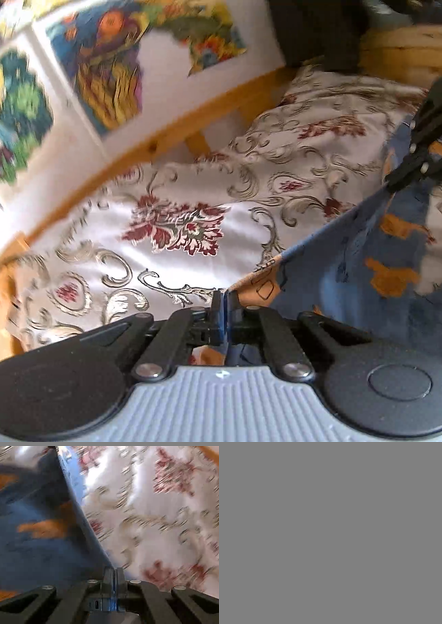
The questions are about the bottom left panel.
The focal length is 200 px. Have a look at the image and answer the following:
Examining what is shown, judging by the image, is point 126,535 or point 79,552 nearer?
point 79,552

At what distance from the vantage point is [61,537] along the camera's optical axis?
0.29 m

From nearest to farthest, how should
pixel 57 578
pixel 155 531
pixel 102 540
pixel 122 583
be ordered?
pixel 122 583, pixel 57 578, pixel 102 540, pixel 155 531

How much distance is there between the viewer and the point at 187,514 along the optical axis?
401 millimetres

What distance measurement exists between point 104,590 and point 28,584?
158mm

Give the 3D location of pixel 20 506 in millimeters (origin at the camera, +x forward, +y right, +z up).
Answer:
(296, -139, 43)

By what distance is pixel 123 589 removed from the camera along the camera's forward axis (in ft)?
0.33

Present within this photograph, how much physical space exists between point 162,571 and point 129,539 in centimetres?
8.2

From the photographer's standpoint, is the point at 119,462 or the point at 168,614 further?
the point at 119,462

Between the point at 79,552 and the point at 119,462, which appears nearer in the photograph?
the point at 79,552

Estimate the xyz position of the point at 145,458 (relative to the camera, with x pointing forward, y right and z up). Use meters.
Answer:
(0.461, 0.085, 0.183)

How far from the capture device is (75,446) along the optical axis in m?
0.40

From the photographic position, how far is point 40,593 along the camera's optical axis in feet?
0.27

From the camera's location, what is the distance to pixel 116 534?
364mm

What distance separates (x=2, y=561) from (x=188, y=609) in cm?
23.1

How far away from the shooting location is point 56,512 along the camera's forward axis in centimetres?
31.3

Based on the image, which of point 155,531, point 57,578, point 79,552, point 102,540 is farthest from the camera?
point 155,531

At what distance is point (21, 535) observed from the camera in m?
0.27

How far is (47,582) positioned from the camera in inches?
9.45

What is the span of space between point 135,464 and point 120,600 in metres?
0.41

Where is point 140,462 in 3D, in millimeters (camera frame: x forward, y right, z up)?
(455, 72, 169)

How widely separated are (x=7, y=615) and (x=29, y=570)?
0.629 feet

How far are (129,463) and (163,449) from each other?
0.12 m
